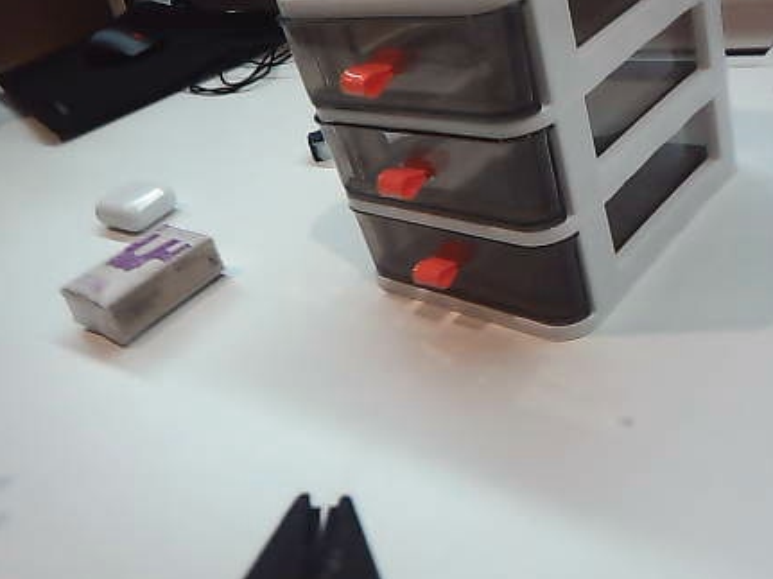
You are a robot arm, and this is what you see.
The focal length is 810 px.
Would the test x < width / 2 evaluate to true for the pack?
yes

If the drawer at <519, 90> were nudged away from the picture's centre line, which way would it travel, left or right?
right

